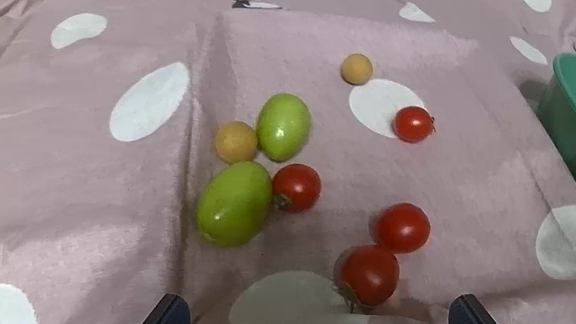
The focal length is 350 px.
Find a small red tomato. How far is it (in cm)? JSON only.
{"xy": [297, 183], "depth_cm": 19.0}
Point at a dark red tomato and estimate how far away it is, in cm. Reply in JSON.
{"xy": [412, 125], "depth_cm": 24.0}
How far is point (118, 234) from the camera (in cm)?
15.4
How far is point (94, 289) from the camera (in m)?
0.142
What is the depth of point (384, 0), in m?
0.395
